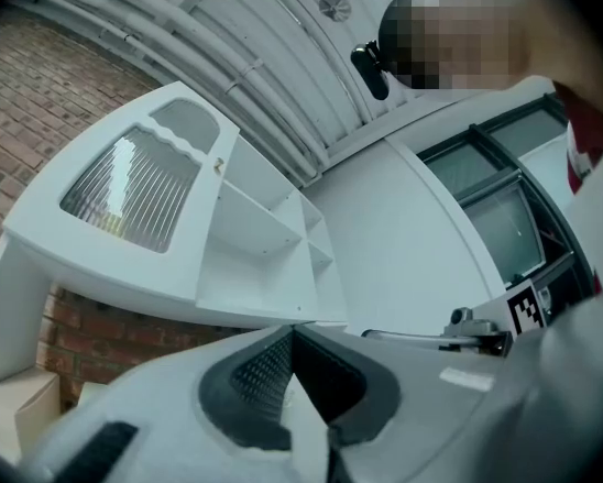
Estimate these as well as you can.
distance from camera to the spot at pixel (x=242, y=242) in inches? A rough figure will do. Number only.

25

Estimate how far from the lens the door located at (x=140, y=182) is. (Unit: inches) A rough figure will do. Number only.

8

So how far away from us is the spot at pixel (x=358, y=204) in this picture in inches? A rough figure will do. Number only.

53

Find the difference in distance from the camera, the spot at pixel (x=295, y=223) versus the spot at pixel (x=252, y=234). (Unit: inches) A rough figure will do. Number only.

5

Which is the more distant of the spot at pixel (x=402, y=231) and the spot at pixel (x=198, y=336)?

spot at pixel (x=402, y=231)

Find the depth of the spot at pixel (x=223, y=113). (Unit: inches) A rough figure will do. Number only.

37

